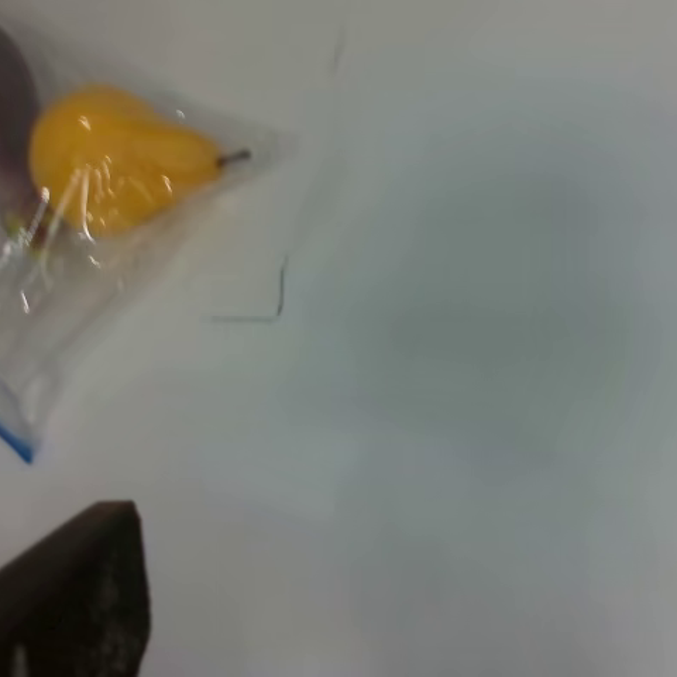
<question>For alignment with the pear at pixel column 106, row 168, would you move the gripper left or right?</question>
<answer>Left</answer>
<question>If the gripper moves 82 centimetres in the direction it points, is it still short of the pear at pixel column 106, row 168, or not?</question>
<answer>Nope</answer>
